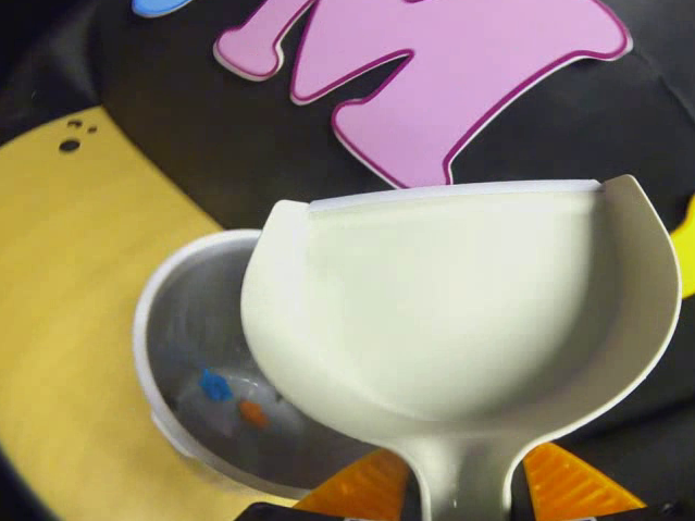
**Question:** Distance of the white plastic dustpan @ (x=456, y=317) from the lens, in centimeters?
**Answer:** 15.7 cm

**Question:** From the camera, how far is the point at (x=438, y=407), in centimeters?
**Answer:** 14.1 cm

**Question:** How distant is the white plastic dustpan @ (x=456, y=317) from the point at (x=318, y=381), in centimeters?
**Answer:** 7.4 cm

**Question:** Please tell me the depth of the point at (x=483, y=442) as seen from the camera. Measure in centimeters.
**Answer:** 10.6 cm

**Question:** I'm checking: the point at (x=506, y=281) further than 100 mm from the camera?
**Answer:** yes

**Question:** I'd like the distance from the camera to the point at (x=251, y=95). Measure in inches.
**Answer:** 14.2 in

